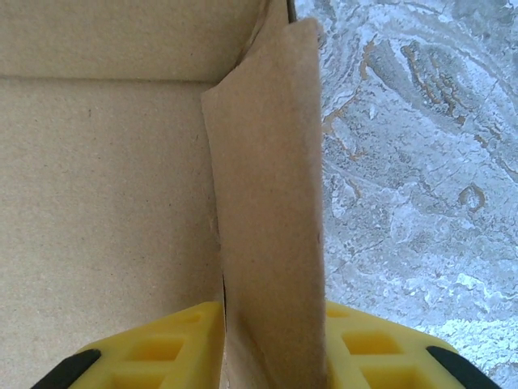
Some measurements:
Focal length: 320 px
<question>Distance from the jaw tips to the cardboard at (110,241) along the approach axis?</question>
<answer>0.011 m</answer>
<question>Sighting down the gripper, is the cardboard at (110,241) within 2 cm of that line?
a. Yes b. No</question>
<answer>b</answer>
